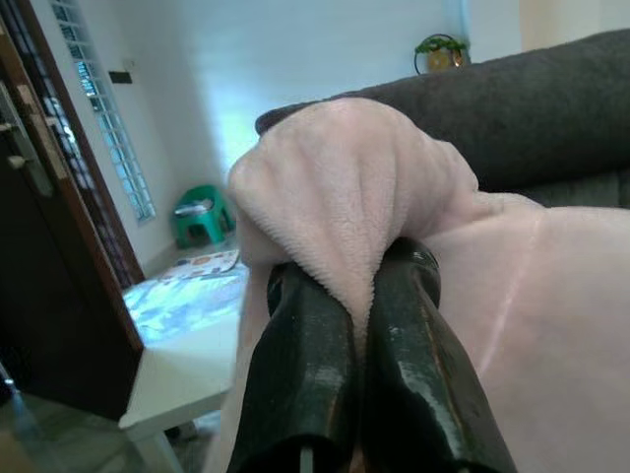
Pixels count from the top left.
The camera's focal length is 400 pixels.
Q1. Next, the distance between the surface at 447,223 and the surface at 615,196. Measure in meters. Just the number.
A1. 0.673

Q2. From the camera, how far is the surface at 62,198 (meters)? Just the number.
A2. 0.991

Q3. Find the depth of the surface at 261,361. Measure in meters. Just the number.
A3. 0.060

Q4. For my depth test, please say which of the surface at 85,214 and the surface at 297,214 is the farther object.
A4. surface at 85,214

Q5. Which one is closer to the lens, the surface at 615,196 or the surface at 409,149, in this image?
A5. surface at 409,149

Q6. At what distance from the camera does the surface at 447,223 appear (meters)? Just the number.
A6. 0.113

